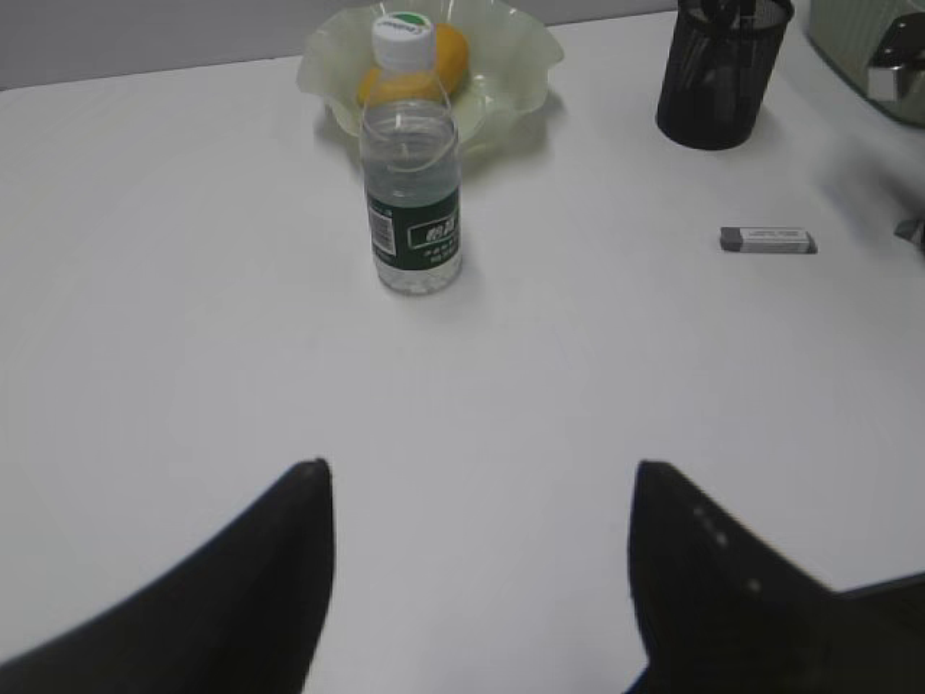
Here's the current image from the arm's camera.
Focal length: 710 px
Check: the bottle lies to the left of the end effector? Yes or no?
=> yes
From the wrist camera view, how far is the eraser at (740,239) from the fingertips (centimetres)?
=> approx. 42.7 cm
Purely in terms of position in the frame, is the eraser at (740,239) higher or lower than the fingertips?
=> higher
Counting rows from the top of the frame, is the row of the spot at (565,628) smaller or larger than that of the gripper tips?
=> larger
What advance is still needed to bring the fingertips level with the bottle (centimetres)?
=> approx. 30.6 cm
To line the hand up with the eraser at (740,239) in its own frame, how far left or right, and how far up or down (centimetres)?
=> 18.6 cm right, 4.8 cm down
